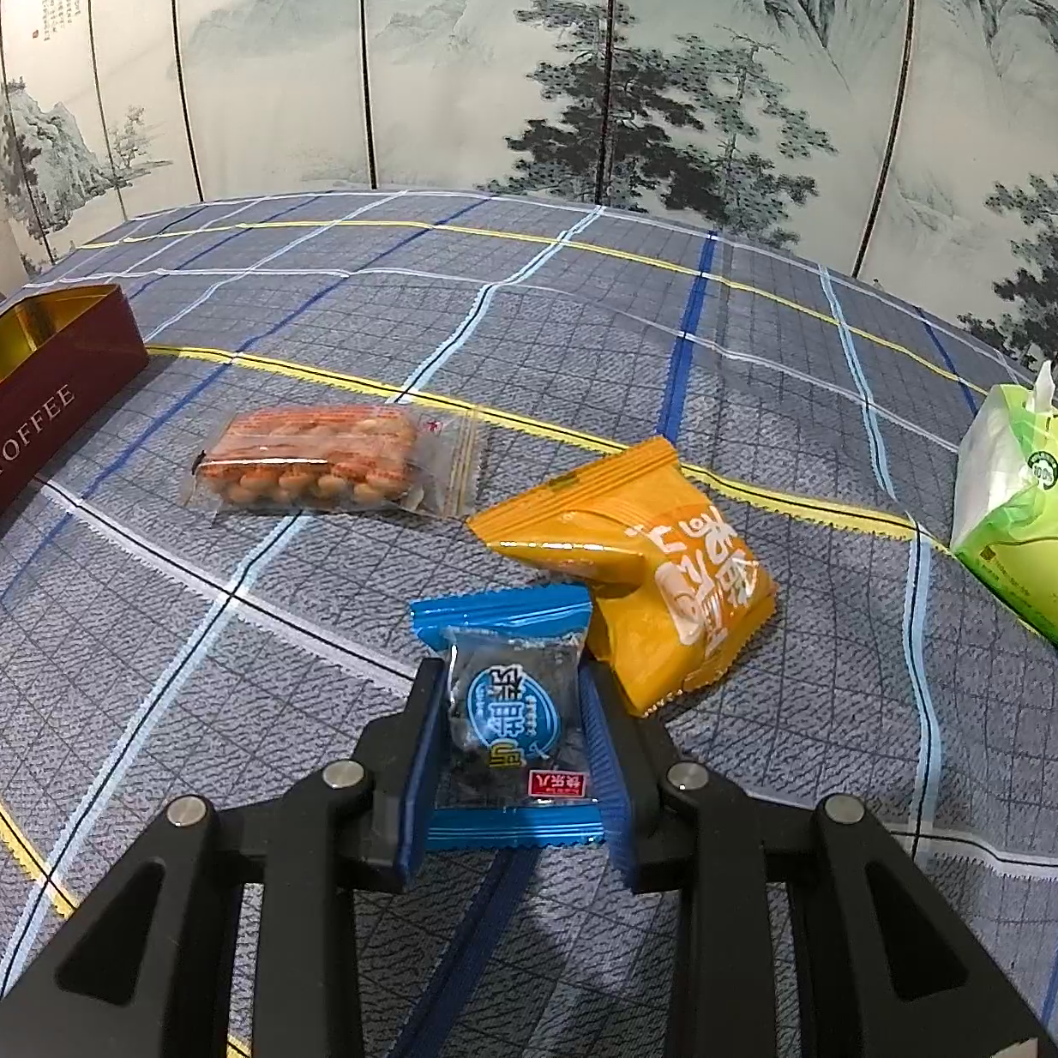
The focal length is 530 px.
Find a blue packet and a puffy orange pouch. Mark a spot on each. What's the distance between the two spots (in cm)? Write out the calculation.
Blue packet: at (513, 784), depth: about 10.2 cm
Puffy orange pouch: at (680, 592), depth: about 11.1 cm
Offset in the image plane: about 5.4 cm
Depth offset = 11.1 - 10.2 = 0.9 cm
Total distance = sqrt(offset in the image plane^2 + depth offset^2) = sqrt(5.4^2 + 0.9^2) = 5.5 cm
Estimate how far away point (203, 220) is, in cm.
46.6
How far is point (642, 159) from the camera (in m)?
0.701
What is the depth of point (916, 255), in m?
0.634
